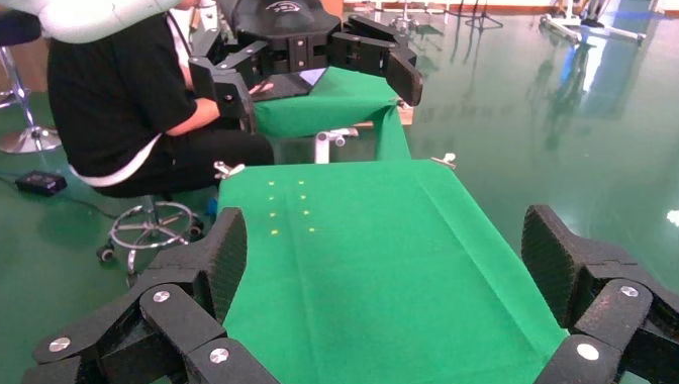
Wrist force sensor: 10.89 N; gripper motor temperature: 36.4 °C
Checking: how far is the surface at (65, 83) from my camera right now (inches)? No need to be exact. -> 43
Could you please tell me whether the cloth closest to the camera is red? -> No, the cloth closest to the camera is green.
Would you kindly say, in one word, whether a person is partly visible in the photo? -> Yes.
i need the depth for the surface at (294, 298)
(in inches) No need to be exact. -> 29
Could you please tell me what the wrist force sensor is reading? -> The wrist force sensor is reading 10.89 N.
Give the depth of the spot near (372, 270) relative to the camera. (in inches) No need to be exact. -> 31
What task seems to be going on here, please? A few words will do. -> Possibly handling small pieces on a cloth-covered table.
What depth does the camera see the surface at (172, 180) at (inches)? No need to be exact. -> 52
